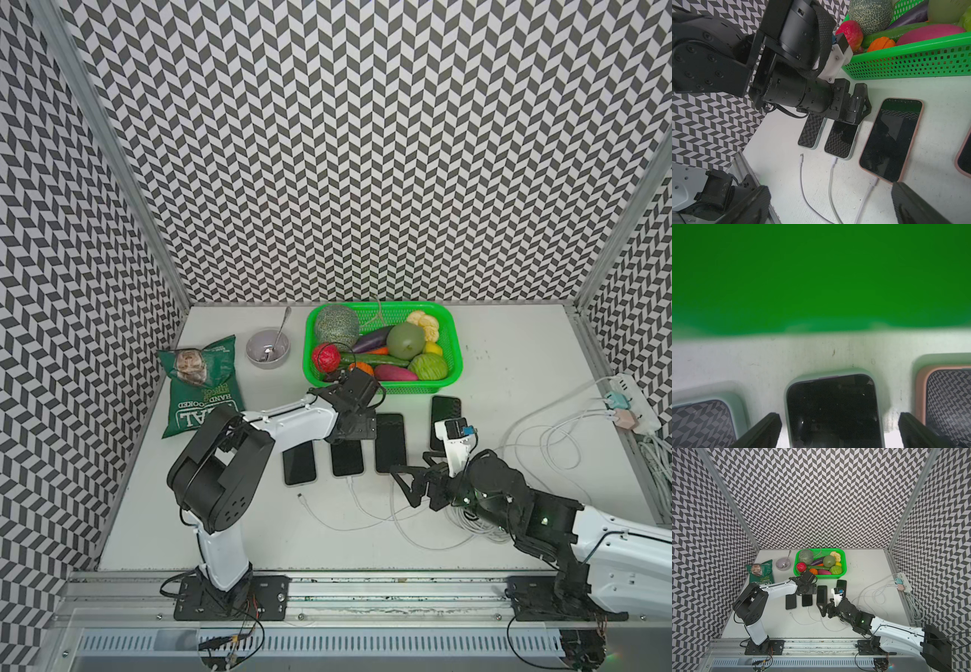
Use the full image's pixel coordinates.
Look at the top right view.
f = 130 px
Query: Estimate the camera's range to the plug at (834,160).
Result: 27.0 cm
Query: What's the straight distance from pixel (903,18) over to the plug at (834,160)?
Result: 34.9 cm
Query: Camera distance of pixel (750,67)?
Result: 13.6 cm
